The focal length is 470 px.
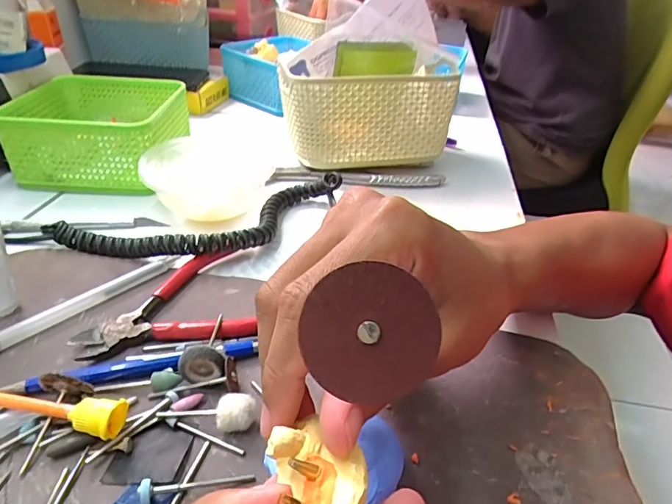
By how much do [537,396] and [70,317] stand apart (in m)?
0.272

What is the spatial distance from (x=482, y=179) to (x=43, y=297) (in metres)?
0.391

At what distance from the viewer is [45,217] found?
1.308 feet

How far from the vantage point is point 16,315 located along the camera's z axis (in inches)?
11.05

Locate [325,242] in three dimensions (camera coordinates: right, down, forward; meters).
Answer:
(-0.004, -0.004, 0.173)

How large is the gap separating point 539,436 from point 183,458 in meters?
0.172

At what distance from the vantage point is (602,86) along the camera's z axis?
3.396 feet

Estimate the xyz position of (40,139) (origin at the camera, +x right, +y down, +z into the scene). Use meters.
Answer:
(-0.238, -0.091, 0.376)

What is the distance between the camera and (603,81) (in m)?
1.030

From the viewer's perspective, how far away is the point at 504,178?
0.477m

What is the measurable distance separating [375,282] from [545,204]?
122.8 cm

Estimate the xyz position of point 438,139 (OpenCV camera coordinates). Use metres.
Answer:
(0.099, -0.109, 0.453)

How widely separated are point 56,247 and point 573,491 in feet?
1.141

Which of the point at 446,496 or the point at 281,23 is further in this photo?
the point at 281,23

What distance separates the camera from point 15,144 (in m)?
0.380

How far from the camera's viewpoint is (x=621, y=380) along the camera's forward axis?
121.4 centimetres

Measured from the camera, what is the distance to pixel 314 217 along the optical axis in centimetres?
39.6

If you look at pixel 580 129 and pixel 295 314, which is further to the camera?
pixel 580 129

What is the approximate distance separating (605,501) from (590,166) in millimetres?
1154

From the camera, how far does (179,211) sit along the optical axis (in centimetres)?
37.2

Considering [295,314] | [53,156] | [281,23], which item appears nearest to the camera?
[295,314]

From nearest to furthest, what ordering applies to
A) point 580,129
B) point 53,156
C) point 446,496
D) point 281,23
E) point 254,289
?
point 446,496 → point 254,289 → point 53,156 → point 281,23 → point 580,129

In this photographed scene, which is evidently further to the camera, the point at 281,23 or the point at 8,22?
the point at 281,23
